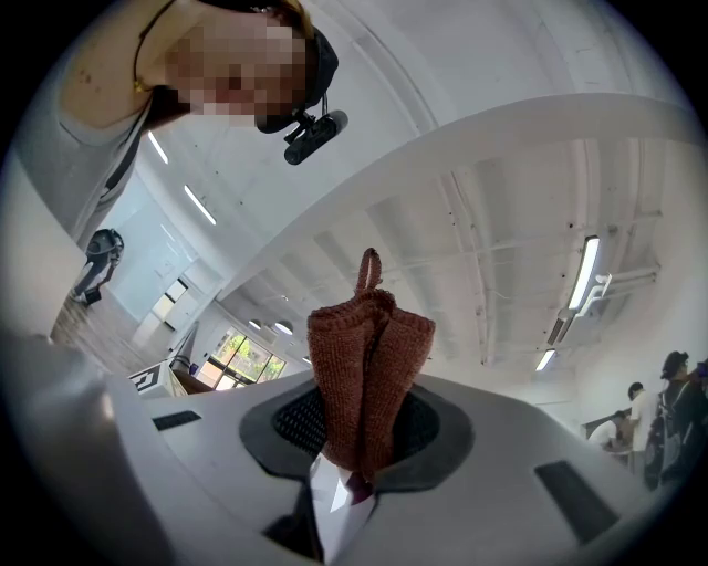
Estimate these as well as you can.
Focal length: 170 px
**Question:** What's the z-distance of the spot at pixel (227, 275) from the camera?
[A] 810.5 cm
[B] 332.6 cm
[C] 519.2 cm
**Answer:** [C]

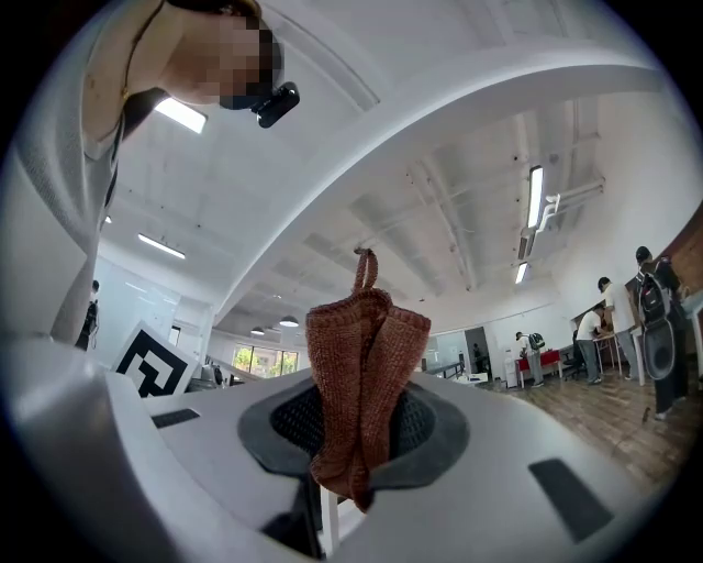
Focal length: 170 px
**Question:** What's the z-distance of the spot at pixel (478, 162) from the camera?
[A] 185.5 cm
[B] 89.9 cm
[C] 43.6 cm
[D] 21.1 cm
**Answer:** [A]

